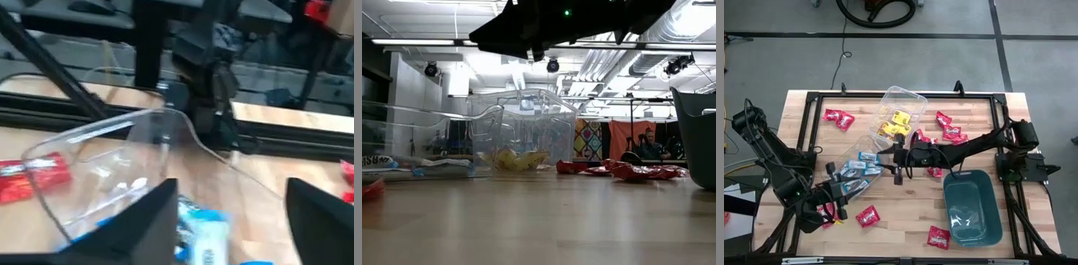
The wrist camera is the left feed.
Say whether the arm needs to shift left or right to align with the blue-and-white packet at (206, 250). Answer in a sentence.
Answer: It's left for the blue-and-white packet at (206, 250).
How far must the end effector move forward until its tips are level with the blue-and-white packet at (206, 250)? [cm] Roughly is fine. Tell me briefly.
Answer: Close to 15 cm.
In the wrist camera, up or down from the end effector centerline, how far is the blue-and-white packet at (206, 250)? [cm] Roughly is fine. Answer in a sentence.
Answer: Shift 15 cm down to line up.
